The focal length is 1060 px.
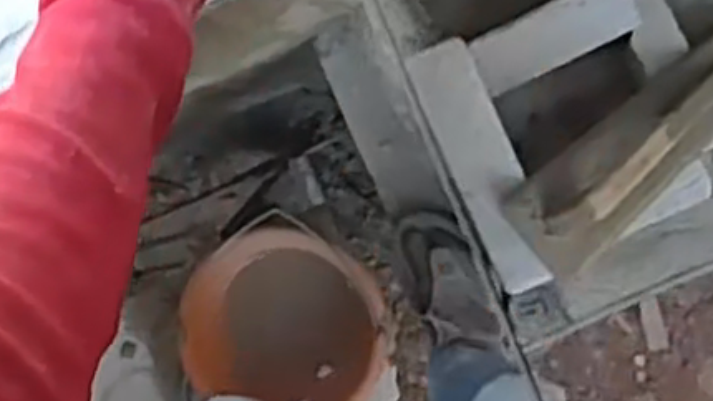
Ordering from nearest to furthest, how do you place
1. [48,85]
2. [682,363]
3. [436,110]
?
[48,85] → [436,110] → [682,363]

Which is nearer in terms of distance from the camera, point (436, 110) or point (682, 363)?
point (436, 110)

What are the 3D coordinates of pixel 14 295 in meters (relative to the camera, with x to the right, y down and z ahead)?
(-0.110, 0.031, 0.332)

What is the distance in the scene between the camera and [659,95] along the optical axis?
1.256 m

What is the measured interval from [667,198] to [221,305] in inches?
21.41

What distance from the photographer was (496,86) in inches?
49.62

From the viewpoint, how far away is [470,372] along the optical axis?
4.002ft

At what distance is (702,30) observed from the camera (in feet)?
4.408

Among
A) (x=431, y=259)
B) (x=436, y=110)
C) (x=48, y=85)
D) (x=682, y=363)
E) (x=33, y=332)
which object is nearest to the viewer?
(x=33, y=332)

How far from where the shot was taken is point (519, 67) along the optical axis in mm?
1265

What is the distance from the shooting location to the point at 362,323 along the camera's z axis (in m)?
1.245

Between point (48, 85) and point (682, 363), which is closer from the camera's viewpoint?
point (48, 85)

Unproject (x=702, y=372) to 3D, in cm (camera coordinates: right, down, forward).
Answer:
(73.5, 36.8, 230.2)

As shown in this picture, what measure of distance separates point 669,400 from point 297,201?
95.6cm

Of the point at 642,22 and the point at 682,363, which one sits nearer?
the point at 642,22

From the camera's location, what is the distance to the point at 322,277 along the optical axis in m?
1.260

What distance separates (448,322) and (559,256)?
176 mm

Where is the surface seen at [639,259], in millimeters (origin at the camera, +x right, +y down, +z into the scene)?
(359, 76, 1374)

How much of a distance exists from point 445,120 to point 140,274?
0.496 m

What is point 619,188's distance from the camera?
115.6 cm

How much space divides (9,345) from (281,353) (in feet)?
3.128

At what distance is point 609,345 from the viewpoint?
2291 mm

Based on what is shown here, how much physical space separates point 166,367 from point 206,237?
0.191 m
